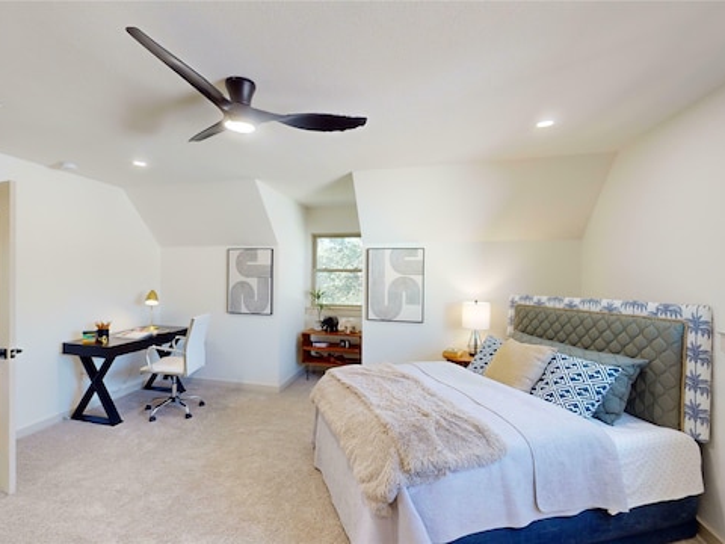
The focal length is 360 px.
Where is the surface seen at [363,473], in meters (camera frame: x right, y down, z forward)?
(-0.01, 0.93, 1.66)

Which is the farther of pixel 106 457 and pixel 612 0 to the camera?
pixel 106 457

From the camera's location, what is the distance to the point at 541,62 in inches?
71.6

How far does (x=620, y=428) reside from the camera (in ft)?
7.42

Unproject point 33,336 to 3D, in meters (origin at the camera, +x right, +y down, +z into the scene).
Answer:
(-3.02, 0.59, 2.94)

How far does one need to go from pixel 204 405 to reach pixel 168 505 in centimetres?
170

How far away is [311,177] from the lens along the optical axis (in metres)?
3.68

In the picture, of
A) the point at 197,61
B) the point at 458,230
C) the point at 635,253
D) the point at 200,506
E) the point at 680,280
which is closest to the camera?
the point at 197,61

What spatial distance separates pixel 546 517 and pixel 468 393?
72 cm

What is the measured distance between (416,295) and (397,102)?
8.10 ft

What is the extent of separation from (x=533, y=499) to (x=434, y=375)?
1.11 meters

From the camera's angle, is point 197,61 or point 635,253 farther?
point 635,253

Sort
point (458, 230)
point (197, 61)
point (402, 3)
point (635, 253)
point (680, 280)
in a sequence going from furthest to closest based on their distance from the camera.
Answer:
1. point (458, 230)
2. point (635, 253)
3. point (680, 280)
4. point (197, 61)
5. point (402, 3)

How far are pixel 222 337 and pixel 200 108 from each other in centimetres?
315

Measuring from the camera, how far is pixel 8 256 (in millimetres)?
2105

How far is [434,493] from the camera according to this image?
1.61 meters

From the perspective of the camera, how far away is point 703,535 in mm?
2232

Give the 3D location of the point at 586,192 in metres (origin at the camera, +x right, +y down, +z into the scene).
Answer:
(2.05, -0.74, 3.60)

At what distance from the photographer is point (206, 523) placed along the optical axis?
6.53ft

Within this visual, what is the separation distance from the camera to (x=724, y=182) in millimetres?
2215

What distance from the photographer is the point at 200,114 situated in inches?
85.6

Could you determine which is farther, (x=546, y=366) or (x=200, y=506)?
(x=546, y=366)

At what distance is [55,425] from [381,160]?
3949 millimetres
